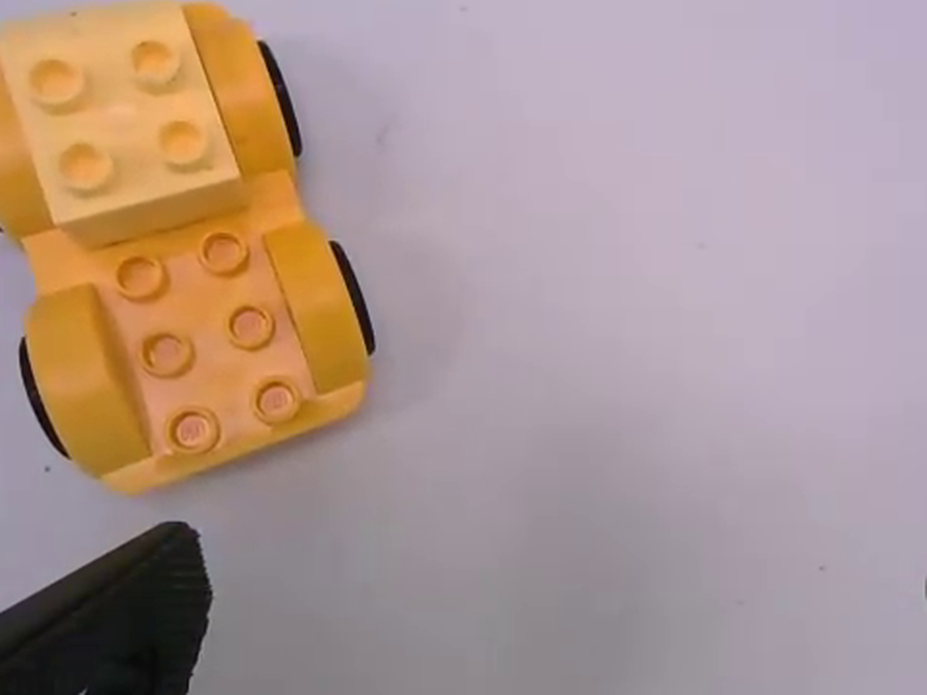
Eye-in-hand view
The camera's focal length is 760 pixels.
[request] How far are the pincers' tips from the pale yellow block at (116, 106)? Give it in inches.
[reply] 4.4 in.
